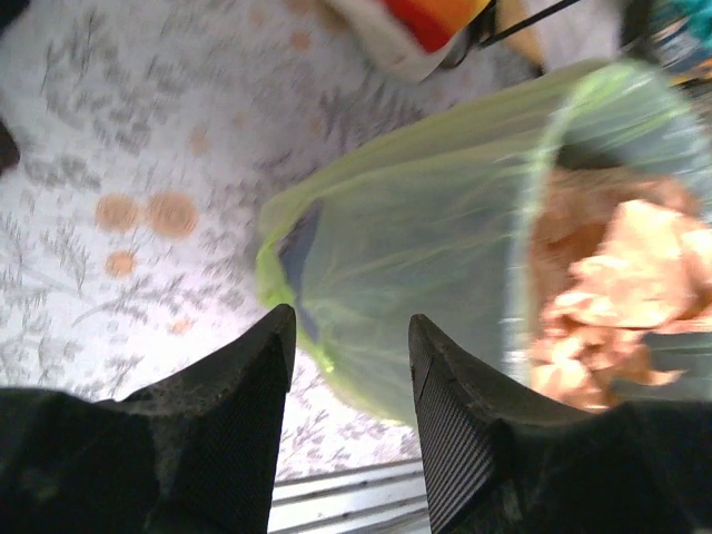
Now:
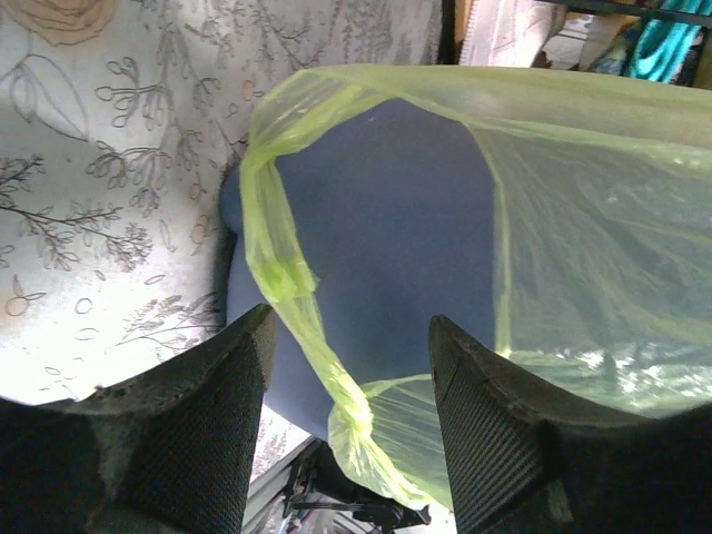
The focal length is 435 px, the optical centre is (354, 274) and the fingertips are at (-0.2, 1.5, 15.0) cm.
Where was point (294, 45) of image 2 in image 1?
[279, 169]
